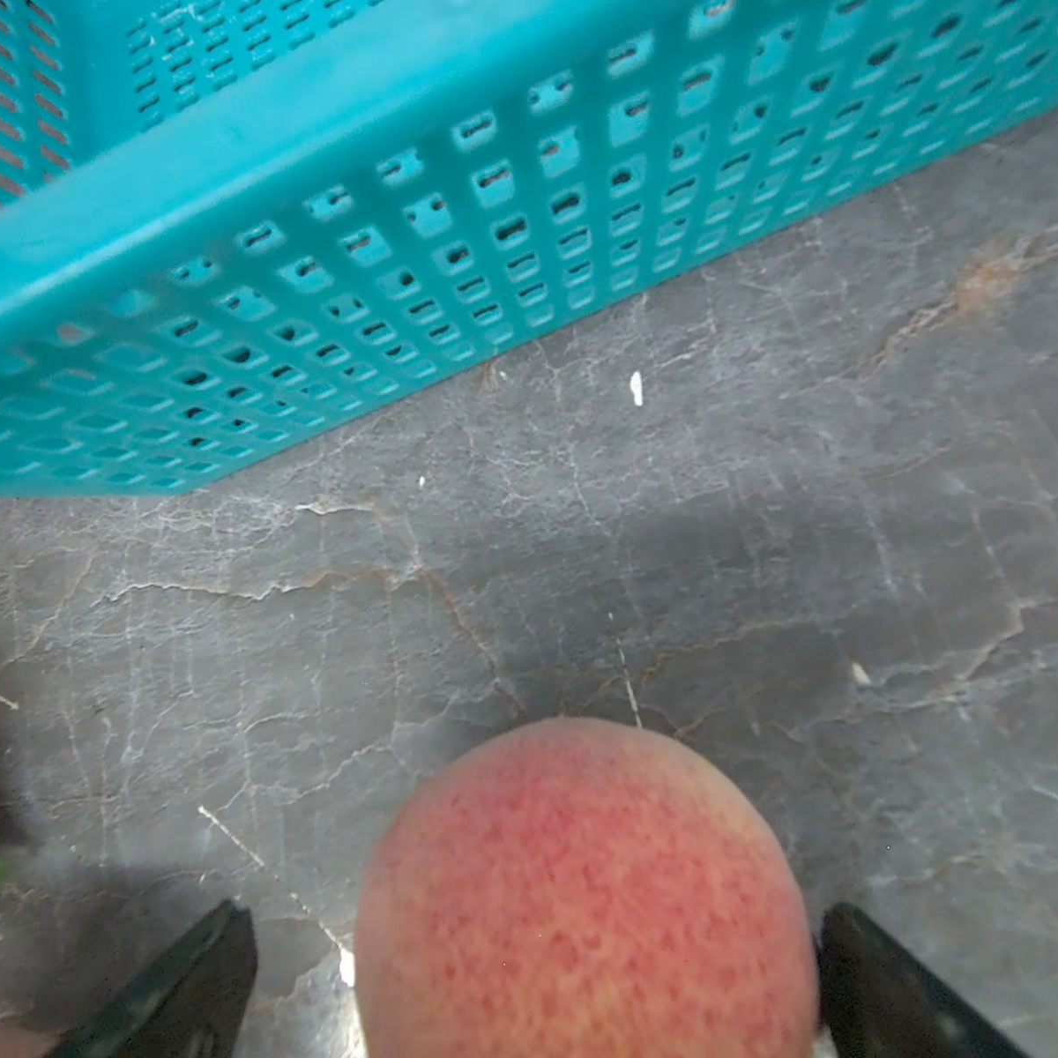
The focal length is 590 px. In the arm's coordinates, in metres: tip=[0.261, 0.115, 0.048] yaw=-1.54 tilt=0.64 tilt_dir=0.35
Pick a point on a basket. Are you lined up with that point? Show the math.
Basket: at (217, 218)
Spot straight below the gripper: (541, 863)
Gap right in the image: about -0.021 m
Gap up in the image: about 0.073 m
Image right, in the arm's axes = (cos(yaw), sin(yaw)) = (cos(-1.54), sin(-1.54)) = (0.031, -1.000)
Image up, in the arm's axes = (-sin(yaw), cos(yaw)) = (1.000, 0.031)
Move = gap right * image right + gap up * image up = -0.021 * (0.031, -1.000) + 0.073 * (1.000, 0.031) = (0.072, 0.023) m
Goal = tip + move = (0.261, 0.115) + (0.072, 0.023) = (0.333, 0.138) m
Distance to move = sqrt(0.072^2 + 0.023^2) = 0.076 m
Lined up (within 0.02 m)? 0.076 >= 0.02, so no
